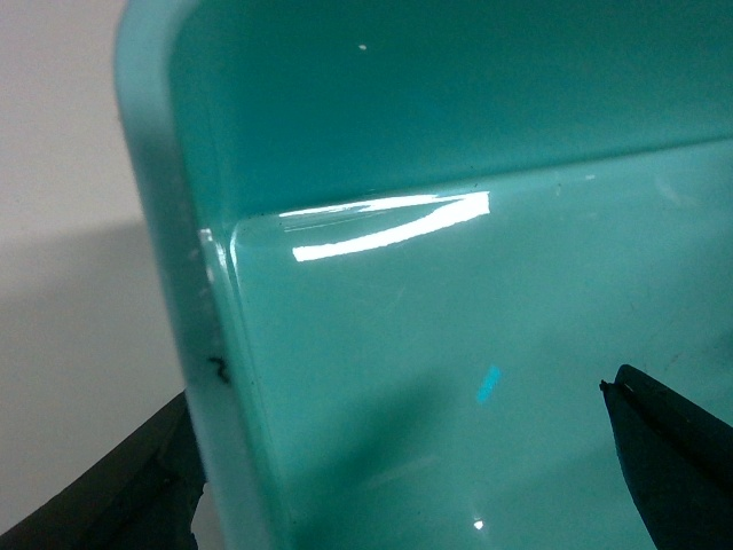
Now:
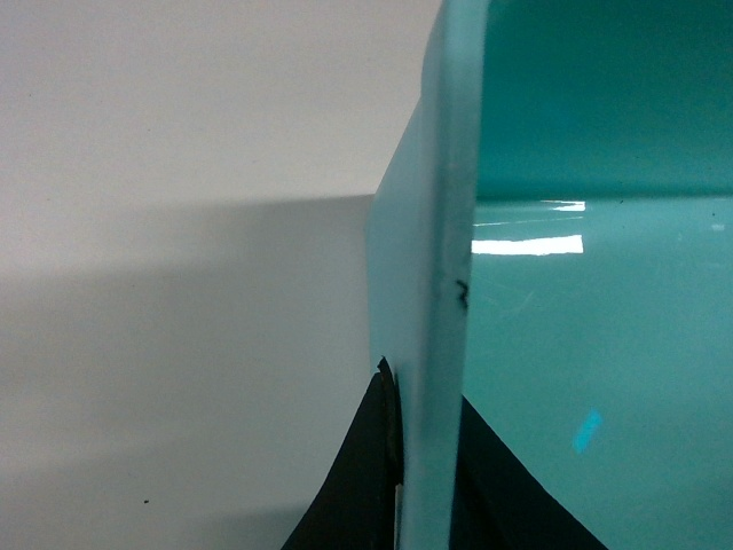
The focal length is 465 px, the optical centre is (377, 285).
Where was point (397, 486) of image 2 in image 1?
on the gripper
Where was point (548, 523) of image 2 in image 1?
on the gripper
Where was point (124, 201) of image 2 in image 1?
out of view
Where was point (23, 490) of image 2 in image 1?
out of view
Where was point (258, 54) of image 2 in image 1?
[75, 90]
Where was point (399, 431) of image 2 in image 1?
on the gripper
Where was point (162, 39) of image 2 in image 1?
out of view
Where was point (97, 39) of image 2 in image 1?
out of view
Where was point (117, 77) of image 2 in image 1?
out of view
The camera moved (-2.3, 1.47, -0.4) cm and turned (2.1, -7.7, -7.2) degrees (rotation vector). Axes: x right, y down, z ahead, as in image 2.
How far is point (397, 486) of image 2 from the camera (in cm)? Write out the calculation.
Same point in image 1: it moves with the camera, so can't triangulate
Depth: about 7.3 cm
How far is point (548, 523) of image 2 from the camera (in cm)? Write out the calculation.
Same point in image 1: it moves with the camera, so can't triangulate
Depth: about 6.2 cm
